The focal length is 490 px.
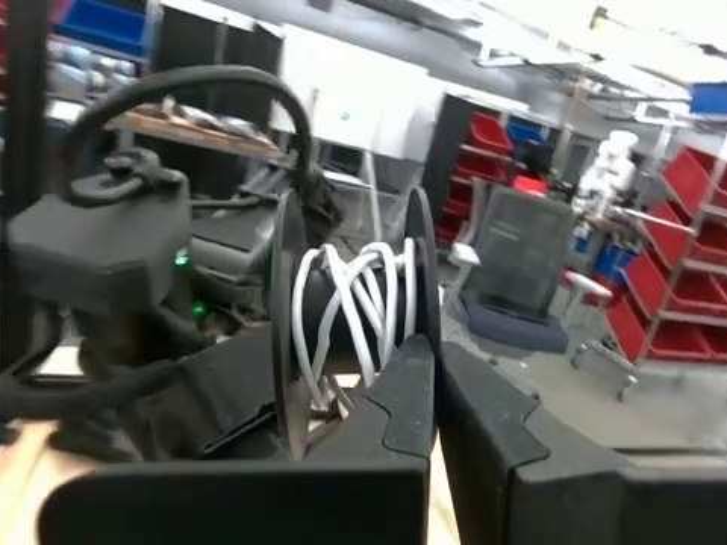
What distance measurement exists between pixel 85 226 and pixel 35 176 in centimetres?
44.4

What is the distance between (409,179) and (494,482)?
215.50 inches

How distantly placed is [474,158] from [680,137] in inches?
73.96

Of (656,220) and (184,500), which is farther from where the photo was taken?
(656,220)

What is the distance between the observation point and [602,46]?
4.690 meters

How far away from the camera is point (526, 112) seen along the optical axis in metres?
5.153

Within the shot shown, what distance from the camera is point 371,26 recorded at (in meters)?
5.073

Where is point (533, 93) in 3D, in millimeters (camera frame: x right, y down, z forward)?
(1933, -2032, 5459)

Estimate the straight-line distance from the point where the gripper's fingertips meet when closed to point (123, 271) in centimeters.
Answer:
14.7

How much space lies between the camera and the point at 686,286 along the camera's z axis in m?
2.910

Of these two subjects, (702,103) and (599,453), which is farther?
(702,103)

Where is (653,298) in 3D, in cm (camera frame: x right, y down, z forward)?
(175.5, 16.0, 286.6)

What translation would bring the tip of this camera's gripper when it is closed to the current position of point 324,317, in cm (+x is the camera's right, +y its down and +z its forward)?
(-2.5, -0.8, 0.9)

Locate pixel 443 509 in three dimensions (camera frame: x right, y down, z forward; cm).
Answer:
(10.8, 32.1, 65.6)

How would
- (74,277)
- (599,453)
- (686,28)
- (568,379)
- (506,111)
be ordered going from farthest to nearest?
1. (506,111)
2. (686,28)
3. (568,379)
4. (74,277)
5. (599,453)

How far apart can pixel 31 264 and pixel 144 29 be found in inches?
171.65

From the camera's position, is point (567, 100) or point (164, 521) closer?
point (164, 521)

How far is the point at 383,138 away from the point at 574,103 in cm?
230.7

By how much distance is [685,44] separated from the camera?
4289mm

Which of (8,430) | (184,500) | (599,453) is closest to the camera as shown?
(184,500)

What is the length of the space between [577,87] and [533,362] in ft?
12.243

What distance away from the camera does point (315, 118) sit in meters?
4.721

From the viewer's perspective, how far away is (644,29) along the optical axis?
4.445 metres

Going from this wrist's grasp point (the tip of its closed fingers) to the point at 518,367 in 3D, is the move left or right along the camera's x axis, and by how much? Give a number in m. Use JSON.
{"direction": "right", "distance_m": 0.967}

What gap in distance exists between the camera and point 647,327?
2.889m

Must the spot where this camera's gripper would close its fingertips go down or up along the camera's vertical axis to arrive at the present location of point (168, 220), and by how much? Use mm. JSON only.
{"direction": "up", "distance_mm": 43}

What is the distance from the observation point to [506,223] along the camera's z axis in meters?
2.505
